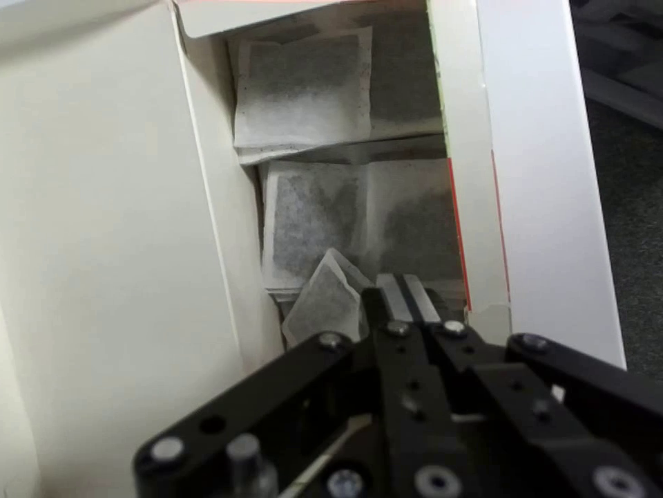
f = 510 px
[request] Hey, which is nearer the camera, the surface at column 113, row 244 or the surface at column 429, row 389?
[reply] surface at column 429, row 389
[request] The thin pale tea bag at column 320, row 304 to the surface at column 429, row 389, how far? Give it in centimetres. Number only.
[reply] 18.9
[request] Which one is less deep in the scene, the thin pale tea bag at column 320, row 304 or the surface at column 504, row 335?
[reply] surface at column 504, row 335
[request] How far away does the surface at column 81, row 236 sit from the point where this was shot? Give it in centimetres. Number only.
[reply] 25.4
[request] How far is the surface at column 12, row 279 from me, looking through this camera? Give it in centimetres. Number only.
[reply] 26.3
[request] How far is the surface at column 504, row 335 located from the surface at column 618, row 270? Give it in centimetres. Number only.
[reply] 123.5
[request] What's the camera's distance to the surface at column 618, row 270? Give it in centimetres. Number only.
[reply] 129.1
